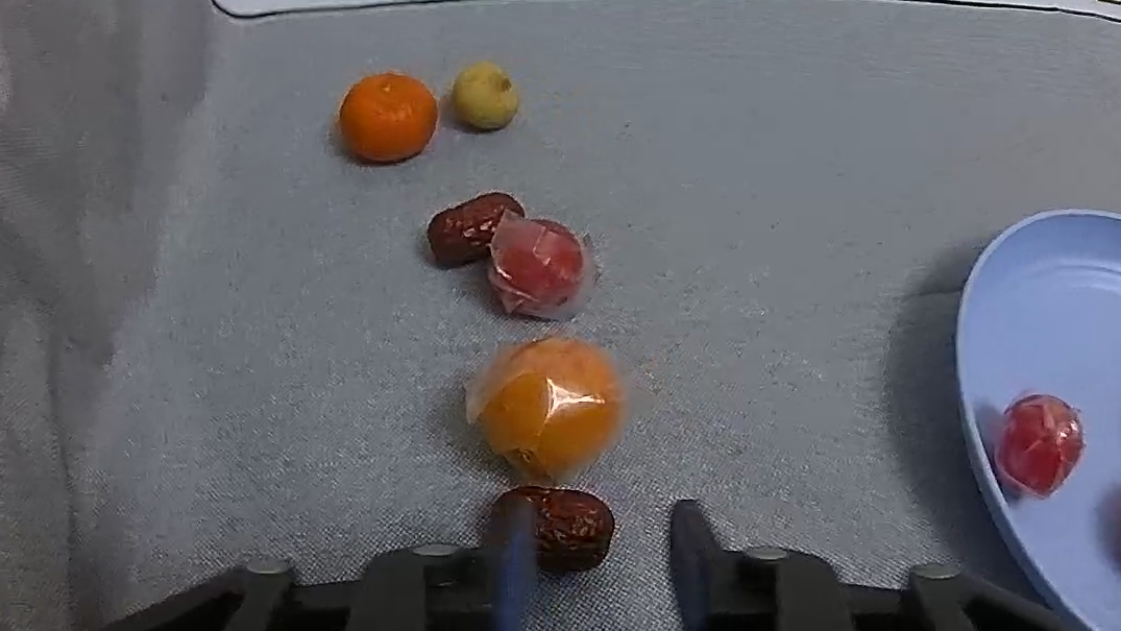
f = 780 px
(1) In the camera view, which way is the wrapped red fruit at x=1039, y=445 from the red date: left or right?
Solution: right
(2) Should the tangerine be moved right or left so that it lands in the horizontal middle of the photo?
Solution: right
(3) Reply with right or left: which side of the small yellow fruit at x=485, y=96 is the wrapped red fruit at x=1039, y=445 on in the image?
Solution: right
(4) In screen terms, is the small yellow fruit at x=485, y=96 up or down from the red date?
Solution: up
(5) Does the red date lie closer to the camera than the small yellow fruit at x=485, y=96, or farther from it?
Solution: closer
